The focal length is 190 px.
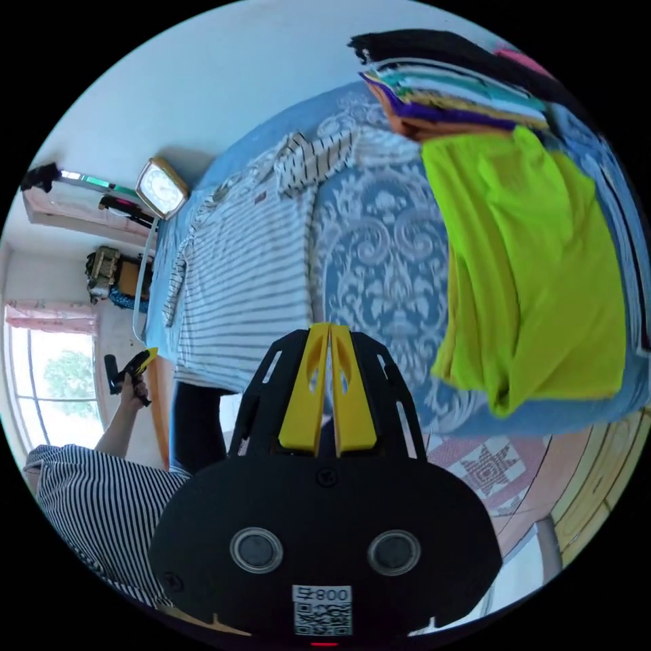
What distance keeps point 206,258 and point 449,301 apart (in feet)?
2.764

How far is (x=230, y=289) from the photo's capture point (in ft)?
1.789

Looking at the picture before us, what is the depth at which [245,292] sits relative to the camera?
1.658 ft

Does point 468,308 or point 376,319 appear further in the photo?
point 376,319

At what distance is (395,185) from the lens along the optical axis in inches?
12.67

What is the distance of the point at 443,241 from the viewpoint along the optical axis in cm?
28.0

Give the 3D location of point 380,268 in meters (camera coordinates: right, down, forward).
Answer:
(0.095, -0.117, 0.333)

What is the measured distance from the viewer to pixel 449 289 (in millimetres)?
251

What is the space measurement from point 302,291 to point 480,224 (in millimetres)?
350

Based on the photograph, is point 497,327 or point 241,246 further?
point 241,246

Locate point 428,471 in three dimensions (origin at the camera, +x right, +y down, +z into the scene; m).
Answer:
(0.031, 0.043, 0.045)

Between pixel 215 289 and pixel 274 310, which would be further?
pixel 215 289

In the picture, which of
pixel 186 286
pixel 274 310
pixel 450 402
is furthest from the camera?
pixel 186 286

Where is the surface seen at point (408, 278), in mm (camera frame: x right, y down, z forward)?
(138, -94, 308)

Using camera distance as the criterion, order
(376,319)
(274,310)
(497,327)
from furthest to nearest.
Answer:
(274,310), (376,319), (497,327)

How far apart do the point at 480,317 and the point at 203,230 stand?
3.444ft

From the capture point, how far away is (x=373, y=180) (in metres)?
0.345

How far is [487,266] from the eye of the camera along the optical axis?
7.41 inches

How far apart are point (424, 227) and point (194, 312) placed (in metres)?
0.821

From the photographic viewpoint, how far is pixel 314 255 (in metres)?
0.406

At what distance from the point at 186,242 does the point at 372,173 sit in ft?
3.109

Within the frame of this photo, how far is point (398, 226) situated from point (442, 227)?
0.084 m

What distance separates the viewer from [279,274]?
44.7 centimetres
